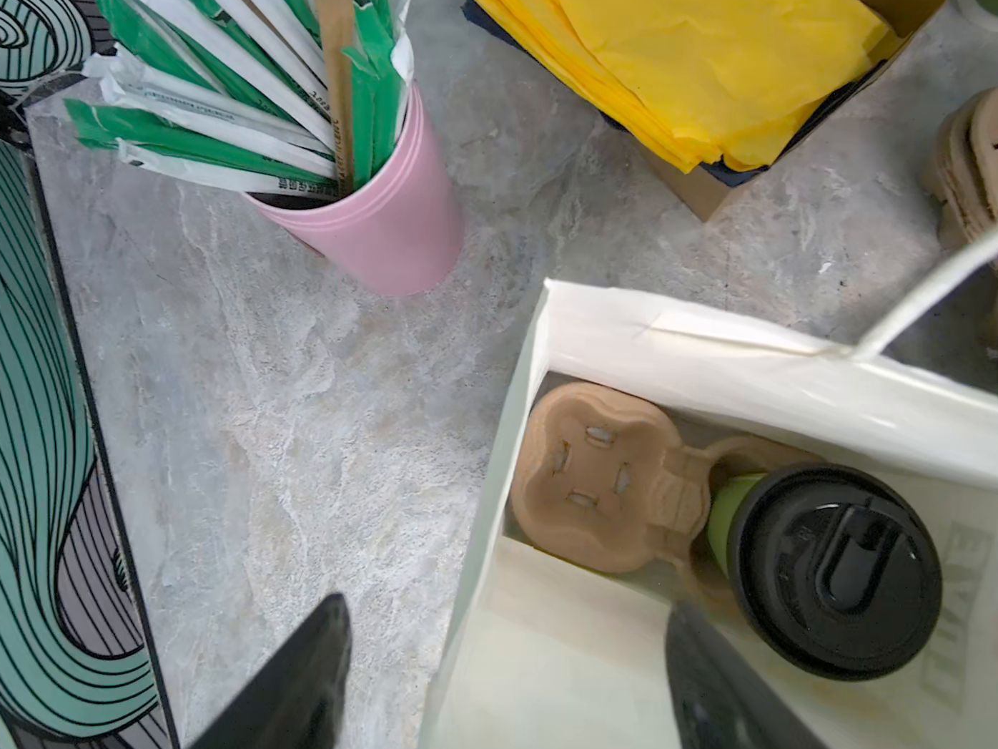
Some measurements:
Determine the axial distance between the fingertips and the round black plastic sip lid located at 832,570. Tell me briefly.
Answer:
Around 0.081 m forward.
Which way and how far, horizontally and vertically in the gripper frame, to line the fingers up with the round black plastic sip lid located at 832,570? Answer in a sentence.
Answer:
To line the gripper up with the round black plastic sip lid located at 832,570 in its own frame, it should move 0.143 m to the right and 0.087 m down.
